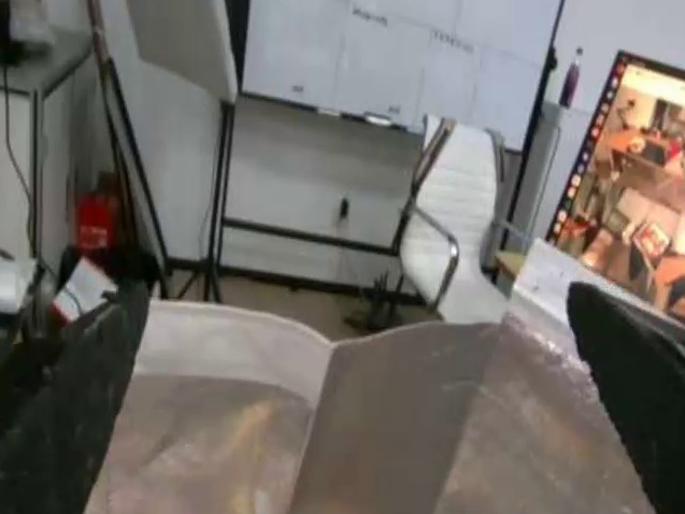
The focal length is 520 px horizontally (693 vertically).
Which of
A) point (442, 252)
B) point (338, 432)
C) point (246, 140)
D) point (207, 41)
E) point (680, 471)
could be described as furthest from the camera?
point (246, 140)

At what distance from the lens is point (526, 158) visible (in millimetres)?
3314

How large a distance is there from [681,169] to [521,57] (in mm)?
2119

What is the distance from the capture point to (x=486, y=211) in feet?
8.656

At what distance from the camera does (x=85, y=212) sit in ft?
8.244

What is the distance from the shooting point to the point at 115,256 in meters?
2.541

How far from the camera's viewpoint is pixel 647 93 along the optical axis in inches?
46.55

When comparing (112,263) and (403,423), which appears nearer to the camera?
(403,423)

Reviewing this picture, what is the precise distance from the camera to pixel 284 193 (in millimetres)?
3091

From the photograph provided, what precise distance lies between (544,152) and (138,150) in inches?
94.26

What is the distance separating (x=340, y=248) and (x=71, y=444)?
317.9 cm

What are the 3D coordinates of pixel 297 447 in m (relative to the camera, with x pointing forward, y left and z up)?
(0.302, 0.026, -0.084)

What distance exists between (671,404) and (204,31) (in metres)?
1.585

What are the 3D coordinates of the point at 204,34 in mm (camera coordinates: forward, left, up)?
(1535, 399, 481)

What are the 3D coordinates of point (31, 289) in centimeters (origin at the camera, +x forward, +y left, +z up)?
(117.0, 71.1, -5.6)

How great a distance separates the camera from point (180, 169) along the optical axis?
2881 mm

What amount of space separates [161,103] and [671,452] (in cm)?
292.3

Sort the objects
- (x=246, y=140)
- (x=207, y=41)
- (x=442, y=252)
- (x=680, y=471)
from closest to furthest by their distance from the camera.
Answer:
(x=680, y=471), (x=207, y=41), (x=442, y=252), (x=246, y=140)

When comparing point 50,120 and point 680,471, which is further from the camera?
point 50,120

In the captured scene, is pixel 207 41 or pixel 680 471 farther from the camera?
pixel 207 41

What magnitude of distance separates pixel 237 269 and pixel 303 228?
0.441 meters

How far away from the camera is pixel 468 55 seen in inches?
118.13

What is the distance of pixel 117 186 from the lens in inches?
109.37
